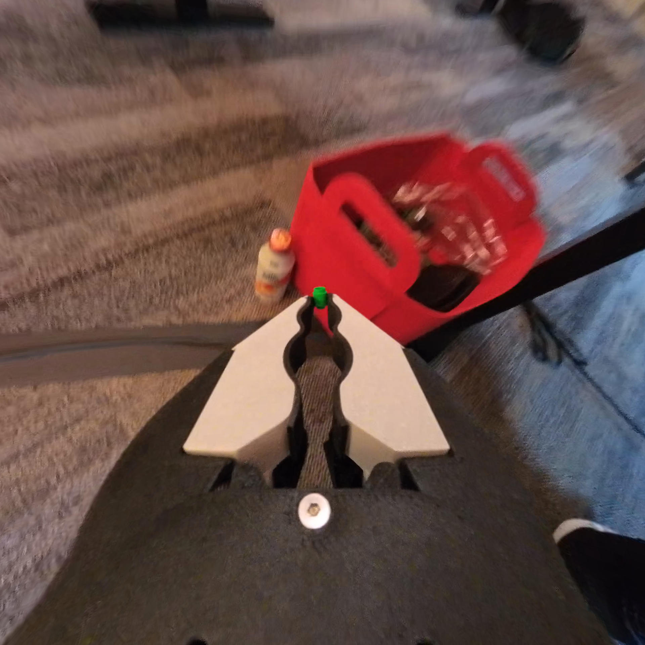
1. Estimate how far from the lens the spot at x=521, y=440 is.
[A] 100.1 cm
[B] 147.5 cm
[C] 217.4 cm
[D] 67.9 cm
[D]
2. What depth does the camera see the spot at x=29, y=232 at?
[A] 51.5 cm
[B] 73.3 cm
[A]
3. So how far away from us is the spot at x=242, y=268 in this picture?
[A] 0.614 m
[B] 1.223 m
[A]
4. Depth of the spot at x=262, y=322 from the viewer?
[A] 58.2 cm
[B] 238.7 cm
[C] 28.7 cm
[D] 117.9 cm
[A]
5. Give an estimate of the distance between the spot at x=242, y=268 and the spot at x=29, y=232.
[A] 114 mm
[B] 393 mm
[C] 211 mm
[B]
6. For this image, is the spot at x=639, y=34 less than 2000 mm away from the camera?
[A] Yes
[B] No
[B]
